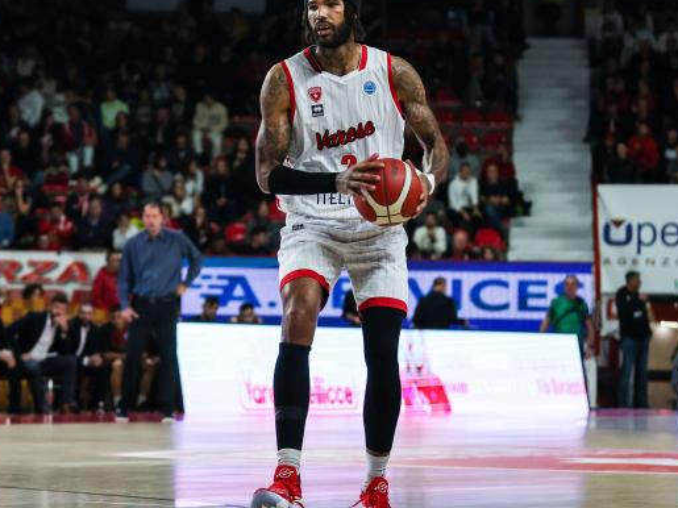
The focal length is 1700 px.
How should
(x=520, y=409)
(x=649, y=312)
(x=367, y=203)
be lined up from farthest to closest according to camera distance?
(x=649, y=312), (x=520, y=409), (x=367, y=203)

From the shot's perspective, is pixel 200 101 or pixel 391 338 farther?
pixel 200 101

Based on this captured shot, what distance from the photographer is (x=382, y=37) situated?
115 ft

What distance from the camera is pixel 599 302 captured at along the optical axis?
2446cm

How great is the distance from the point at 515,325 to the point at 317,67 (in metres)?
17.7

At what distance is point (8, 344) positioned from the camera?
66.3ft

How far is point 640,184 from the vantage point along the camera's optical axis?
25662 millimetres

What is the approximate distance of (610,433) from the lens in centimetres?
1482

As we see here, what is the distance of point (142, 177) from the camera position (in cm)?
2734

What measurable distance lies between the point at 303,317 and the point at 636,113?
80.7ft

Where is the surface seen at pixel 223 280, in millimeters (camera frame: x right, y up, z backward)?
(-1630, -380, -23899)

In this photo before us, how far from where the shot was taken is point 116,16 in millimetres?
36402

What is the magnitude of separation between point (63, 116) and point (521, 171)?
8.36 meters

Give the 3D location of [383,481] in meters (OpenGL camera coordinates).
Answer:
(0.18, -0.90, -6.73)

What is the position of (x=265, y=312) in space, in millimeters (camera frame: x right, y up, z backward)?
(-1036, -823, -23872)

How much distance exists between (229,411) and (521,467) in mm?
9221

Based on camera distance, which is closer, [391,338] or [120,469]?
[391,338]

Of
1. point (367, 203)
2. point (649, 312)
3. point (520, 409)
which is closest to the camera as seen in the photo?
point (367, 203)

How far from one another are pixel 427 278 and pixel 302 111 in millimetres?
17282

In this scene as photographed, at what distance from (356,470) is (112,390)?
1192cm

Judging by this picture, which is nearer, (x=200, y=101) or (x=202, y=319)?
(x=202, y=319)

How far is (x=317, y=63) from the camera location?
23.8 ft

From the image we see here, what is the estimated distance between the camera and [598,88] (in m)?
33.4
